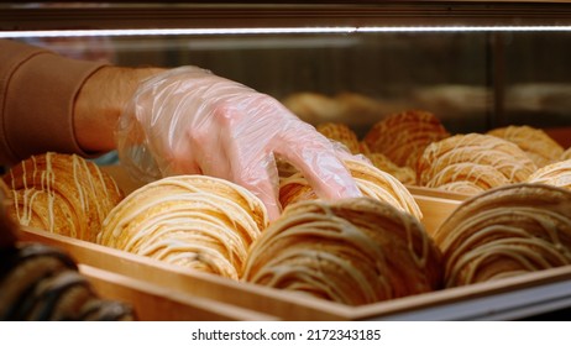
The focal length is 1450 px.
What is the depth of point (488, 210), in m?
0.849
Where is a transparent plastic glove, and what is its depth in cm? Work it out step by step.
Location: (225, 136)
Opposite edges: (126, 111), (354, 181)
Apparent span = √((354 − 126)² + (181 − 111)²) = 239 px
True span ≈ 17.6 cm
Depth = focal length × true span ÷ apparent span = 1450 × 17.6 ÷ 239 = 106.8 cm
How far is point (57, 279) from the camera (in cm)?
70.6
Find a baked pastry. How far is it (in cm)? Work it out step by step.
Location: (346, 252)
Opposite edges: (252, 250), (440, 257)
Apparent span = √((440 − 252)² + (257 − 250)²) = 188 px
True span ≈ 10.3 cm
Depth = focal length × true span ÷ apparent span = 1450 × 10.3 ÷ 188 = 79.4 cm
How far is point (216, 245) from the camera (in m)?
0.896
